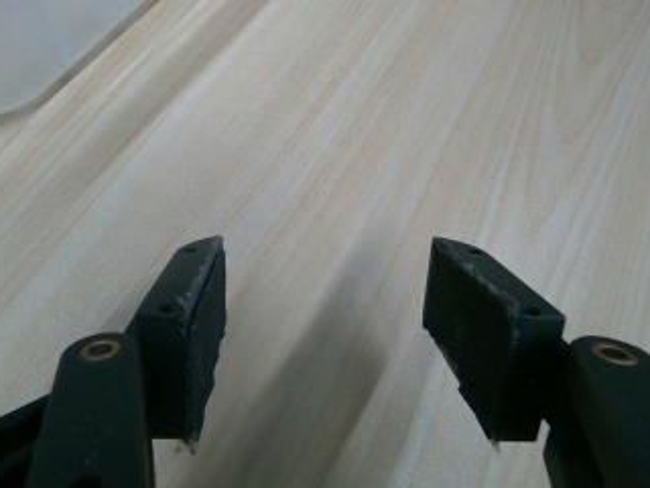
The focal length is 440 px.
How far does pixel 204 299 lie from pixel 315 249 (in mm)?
58

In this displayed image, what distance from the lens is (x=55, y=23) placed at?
0.447 ft

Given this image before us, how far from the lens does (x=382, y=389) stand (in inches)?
4.78

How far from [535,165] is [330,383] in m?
0.106

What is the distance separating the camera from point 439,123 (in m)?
0.159

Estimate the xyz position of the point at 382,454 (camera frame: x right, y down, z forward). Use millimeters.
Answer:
(15, 54, 115)

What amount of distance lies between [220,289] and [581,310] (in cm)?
11.5

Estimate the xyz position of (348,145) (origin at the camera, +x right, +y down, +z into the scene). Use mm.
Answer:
(7, -33, 147)

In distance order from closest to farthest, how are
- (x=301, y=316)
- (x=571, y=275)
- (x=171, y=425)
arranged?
(x=171, y=425)
(x=301, y=316)
(x=571, y=275)

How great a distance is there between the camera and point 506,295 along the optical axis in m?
0.075

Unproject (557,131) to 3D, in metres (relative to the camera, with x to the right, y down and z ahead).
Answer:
(0.085, -0.042, 0.169)

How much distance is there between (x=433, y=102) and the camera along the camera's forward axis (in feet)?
0.530

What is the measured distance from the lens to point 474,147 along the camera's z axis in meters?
0.158

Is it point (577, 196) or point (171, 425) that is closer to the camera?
point (171, 425)

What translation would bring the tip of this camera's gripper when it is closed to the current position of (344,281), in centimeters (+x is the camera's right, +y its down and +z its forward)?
(0.5, 0.3, 1.6)

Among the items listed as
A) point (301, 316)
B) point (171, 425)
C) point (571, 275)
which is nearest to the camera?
point (171, 425)

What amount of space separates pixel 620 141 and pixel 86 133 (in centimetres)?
18.9

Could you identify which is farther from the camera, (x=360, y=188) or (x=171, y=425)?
(x=360, y=188)

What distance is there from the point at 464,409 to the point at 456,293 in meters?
0.053

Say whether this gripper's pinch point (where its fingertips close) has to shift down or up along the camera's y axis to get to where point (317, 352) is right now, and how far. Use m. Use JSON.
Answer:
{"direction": "down", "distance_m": 0.022}

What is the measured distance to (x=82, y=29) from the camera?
13.5cm

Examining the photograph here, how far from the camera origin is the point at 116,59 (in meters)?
0.140

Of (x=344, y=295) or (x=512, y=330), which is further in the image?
(x=344, y=295)

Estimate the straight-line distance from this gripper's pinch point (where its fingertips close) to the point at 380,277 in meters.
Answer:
0.025

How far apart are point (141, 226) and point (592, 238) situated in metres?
0.145

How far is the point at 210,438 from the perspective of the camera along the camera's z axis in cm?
10.8

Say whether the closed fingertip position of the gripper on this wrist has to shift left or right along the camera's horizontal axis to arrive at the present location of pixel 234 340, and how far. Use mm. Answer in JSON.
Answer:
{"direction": "left", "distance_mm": 24}
